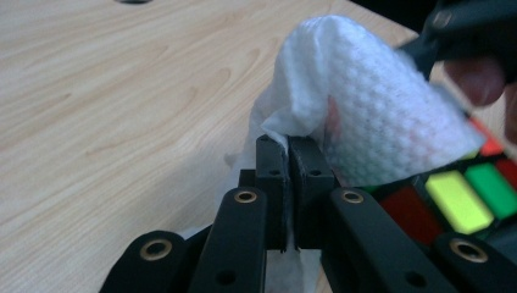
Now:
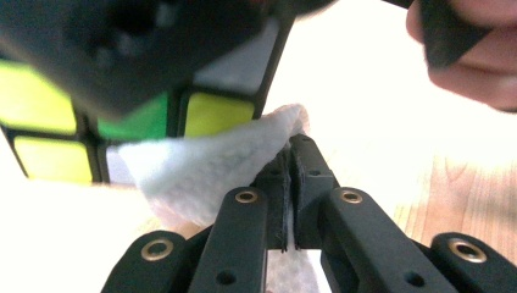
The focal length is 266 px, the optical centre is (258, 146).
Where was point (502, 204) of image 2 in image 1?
hidden
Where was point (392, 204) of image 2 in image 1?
hidden
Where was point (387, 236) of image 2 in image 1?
on the gripper
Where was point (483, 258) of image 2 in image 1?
on the gripper
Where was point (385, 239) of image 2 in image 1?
on the gripper
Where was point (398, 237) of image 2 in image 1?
on the gripper
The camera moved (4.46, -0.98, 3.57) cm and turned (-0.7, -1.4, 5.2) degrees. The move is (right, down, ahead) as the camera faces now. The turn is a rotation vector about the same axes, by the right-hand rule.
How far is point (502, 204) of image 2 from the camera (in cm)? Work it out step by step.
In image 1: hidden, so can't triangulate
Depth ≈ 16.6 cm
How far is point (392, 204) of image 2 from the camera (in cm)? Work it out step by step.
In image 1: hidden, so can't triangulate
Depth ≈ 15.9 cm
